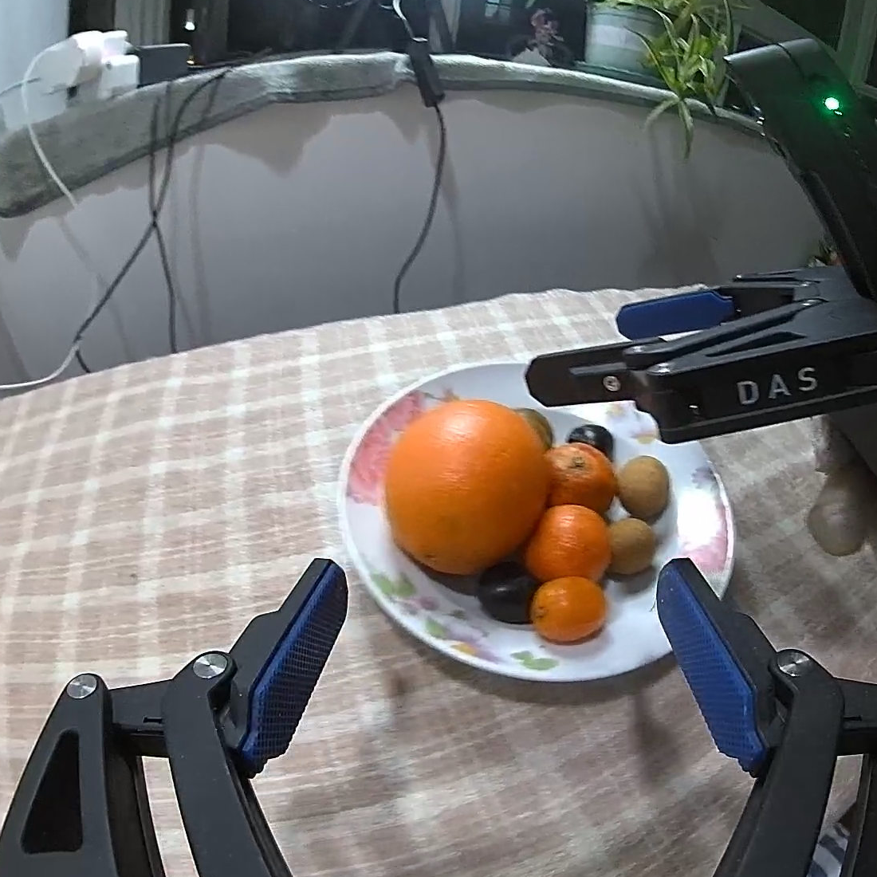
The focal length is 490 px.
**Question:** Does the orange at pixel (465, 482) measure less than 40 mm from side to side? Answer yes or no.
**Answer:** no

**Question:** Q: distance between the floral plate at pixel (438, 608) and the orange at pixel (465, 482), in mm?
**Answer:** 49

